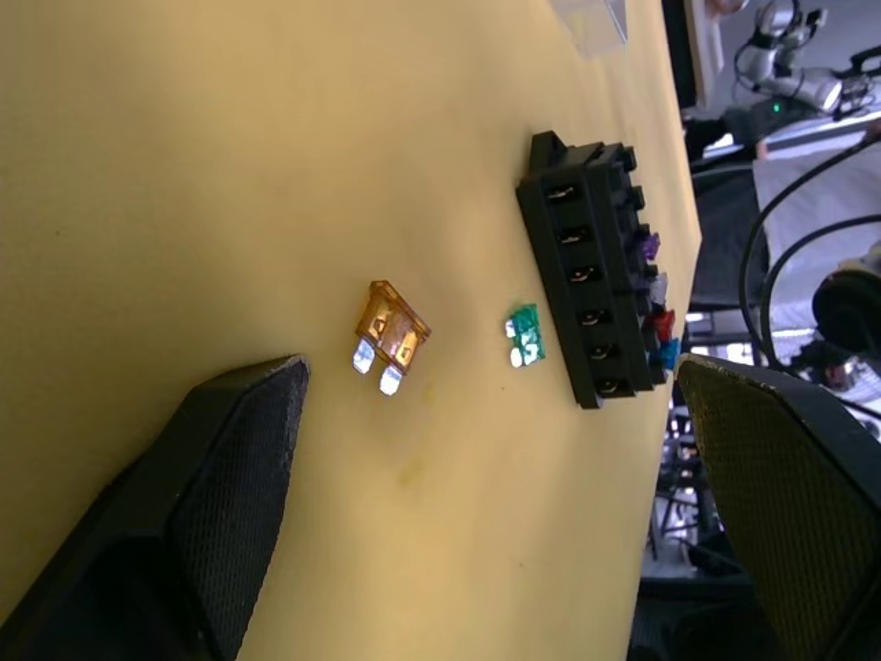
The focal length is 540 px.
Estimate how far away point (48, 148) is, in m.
0.067
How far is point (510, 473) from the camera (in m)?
0.156
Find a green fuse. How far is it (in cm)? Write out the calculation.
Pixel: (525, 331)
Endpoints: (519, 309), (529, 363)
Size in pixels = √((529 − 519)² + (363 − 309)²) = 55 px
True size ≈ 1.8 cm
Depth = focal length × true size ÷ size in pixels = 540 × 1.8 ÷ 55 = 17.7 cm
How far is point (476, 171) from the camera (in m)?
0.164
